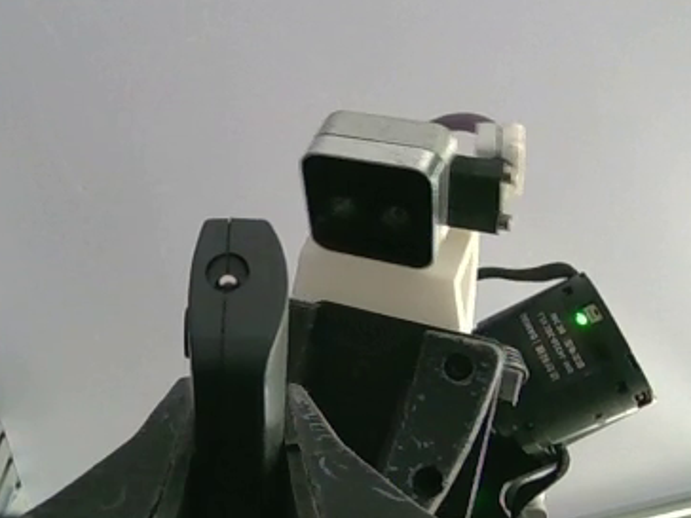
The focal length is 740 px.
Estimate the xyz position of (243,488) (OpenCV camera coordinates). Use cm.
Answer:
(-1.4, 3.3, 10.3)

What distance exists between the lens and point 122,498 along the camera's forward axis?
8.4cm

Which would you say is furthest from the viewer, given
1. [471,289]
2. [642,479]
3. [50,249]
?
[642,479]

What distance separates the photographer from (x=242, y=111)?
71.8 cm

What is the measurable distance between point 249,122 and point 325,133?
0.510 m

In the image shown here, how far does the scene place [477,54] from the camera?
0.752m

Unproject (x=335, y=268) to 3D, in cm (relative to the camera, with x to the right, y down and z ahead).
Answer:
(-0.4, 0.3, 24.7)

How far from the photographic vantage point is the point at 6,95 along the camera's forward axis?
0.662 meters

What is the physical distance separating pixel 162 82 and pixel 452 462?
1.900 feet

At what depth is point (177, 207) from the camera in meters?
0.726

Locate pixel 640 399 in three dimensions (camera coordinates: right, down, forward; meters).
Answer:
(0.106, 0.051, 0.281)

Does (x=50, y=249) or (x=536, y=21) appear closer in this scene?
(x=50, y=249)

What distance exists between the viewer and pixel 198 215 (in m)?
0.733

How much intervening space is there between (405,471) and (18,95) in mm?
603

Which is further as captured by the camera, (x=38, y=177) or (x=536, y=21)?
(x=536, y=21)

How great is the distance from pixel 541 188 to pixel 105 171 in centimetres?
44.5

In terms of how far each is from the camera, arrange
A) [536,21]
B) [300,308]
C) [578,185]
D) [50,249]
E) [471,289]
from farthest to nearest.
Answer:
[578,185] → [536,21] → [50,249] → [471,289] → [300,308]

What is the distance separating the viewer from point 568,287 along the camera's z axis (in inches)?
11.56

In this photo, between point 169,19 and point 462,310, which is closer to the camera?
point 462,310

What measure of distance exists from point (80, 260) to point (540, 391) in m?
0.551

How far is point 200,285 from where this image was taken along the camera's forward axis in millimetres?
101

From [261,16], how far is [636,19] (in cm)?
37.0

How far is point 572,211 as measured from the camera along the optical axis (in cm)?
81.5
